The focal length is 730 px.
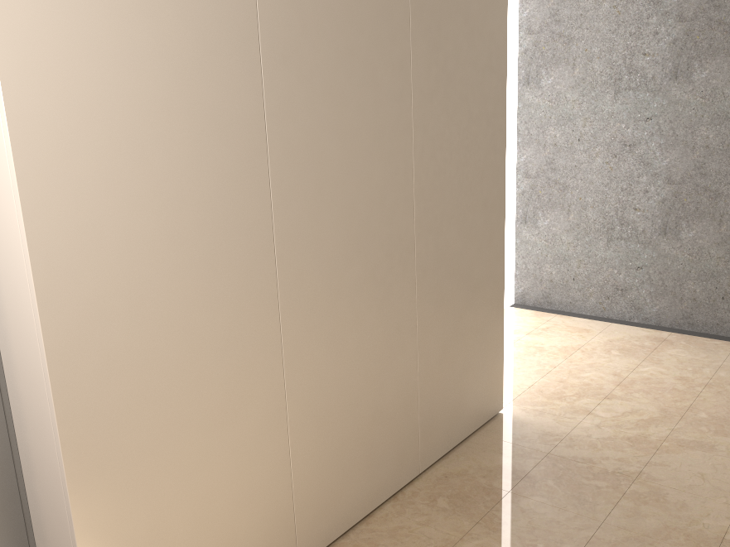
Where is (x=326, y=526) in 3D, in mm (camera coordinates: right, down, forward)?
(-145, 947, 2721)

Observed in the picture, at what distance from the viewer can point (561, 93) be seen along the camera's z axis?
202 inches

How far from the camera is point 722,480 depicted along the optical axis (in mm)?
3114

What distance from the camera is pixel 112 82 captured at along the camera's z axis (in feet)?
5.92

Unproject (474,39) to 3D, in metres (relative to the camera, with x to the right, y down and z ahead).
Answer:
(0.47, -1.00, 3.16)

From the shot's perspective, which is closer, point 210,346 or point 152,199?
point 152,199

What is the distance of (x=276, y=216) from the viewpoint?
7.60 ft

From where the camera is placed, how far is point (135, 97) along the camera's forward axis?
1859 mm

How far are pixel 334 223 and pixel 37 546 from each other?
4.40ft

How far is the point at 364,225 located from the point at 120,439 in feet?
3.83

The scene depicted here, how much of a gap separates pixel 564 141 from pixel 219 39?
3.63 metres

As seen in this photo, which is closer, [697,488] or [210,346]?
[210,346]

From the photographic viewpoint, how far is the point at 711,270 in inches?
189

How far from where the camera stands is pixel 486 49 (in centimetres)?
325

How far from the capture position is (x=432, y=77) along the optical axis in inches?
116

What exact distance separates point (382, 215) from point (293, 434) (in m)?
0.87

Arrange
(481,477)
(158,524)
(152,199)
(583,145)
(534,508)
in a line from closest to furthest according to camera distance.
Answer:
(152,199) → (158,524) → (534,508) → (481,477) → (583,145)

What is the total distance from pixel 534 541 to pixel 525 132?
3.35m

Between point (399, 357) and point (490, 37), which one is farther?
point (490, 37)

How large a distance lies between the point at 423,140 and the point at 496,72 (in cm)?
67

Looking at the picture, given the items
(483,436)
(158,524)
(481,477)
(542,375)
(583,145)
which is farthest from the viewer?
(583,145)

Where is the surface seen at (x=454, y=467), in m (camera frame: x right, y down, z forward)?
(0.40, 0.88, 3.30)

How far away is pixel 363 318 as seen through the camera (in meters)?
2.75
